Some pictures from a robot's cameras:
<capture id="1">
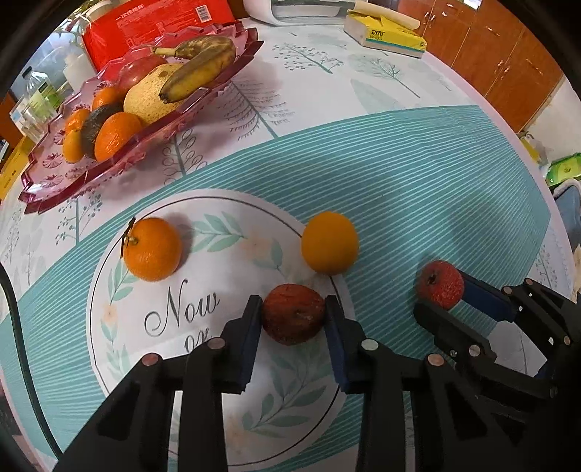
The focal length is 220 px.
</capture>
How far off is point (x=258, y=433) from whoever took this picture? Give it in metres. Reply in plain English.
0.102m, roughly.
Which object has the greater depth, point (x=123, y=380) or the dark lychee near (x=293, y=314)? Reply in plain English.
The farther one is the dark lychee near (x=293, y=314).
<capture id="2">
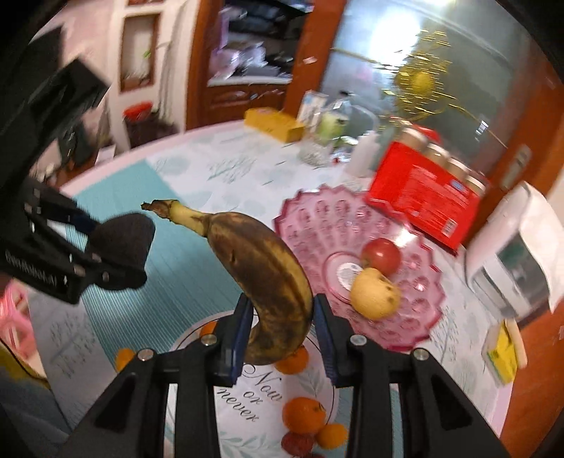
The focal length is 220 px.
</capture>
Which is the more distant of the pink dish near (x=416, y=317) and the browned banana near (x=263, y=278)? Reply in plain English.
Farther: the pink dish
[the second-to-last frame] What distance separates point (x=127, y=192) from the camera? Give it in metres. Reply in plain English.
Around 0.154m.
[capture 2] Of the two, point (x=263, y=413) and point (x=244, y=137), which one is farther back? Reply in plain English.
My answer is point (x=244, y=137).
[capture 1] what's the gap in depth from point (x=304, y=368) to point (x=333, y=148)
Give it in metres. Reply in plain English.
Around 0.050m deeper.
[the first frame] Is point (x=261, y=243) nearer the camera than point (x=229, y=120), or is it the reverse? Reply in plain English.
Point (x=261, y=243) sits closer.
